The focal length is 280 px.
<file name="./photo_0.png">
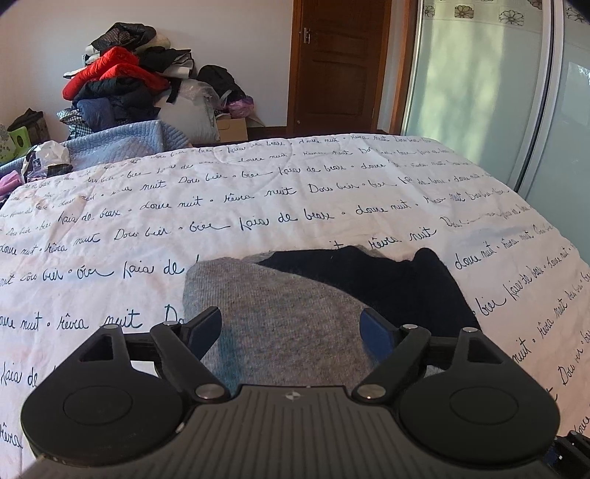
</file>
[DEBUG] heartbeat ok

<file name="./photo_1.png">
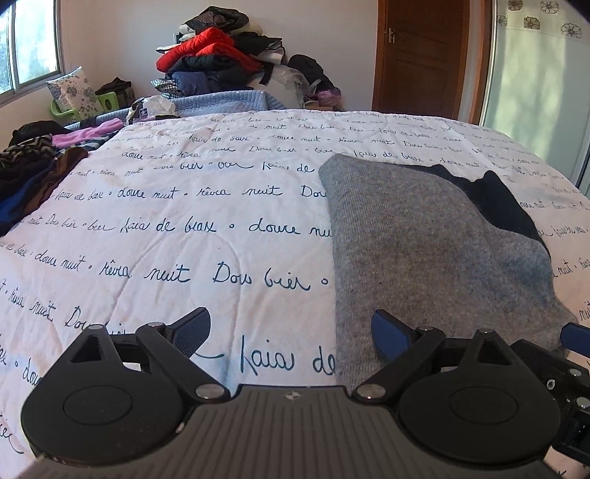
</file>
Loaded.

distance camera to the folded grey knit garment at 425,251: 7.5 in
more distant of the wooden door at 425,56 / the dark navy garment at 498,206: The wooden door
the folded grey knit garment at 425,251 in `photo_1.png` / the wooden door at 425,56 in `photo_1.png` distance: 102.5 in
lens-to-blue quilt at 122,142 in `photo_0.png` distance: 26.0 in
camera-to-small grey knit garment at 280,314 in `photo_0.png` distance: 7.0 in
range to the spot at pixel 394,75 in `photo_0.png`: 79.0 in
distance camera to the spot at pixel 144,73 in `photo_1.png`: 77.4 in
